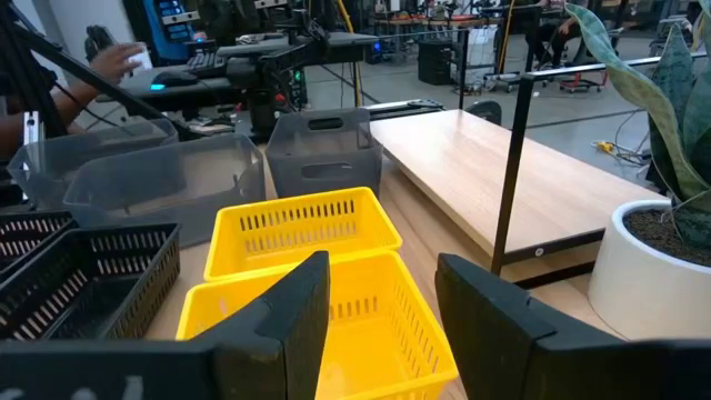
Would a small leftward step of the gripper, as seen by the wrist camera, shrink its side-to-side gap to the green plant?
No
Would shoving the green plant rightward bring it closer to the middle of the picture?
No
